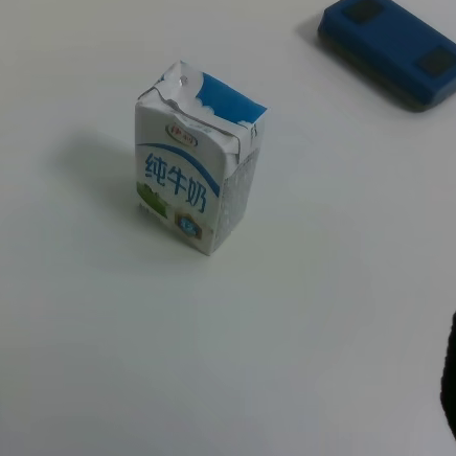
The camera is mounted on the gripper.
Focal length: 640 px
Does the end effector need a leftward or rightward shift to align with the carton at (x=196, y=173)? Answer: right
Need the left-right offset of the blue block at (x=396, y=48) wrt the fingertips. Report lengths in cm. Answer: right by 17.5 centimeters
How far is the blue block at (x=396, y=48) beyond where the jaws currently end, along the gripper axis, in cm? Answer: about 39.6 centimeters
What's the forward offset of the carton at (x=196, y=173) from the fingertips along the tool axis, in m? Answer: about 0.243 meters
